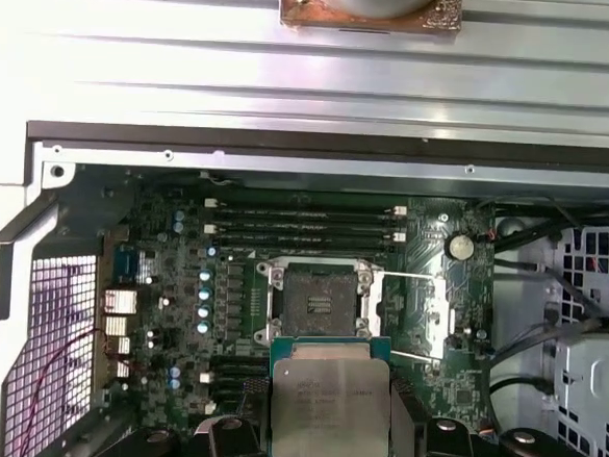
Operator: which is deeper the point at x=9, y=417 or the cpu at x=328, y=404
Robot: That's the point at x=9, y=417.
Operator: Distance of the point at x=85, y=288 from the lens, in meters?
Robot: Maybe 0.280 meters.
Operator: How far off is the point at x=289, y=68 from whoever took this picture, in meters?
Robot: Approximately 0.360 meters.
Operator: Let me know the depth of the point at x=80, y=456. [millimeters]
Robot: 250 millimeters, roughly.
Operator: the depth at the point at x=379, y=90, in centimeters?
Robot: Roughly 36.2 centimeters.
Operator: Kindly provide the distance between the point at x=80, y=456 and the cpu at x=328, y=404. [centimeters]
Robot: Looks like 19.4 centimeters.
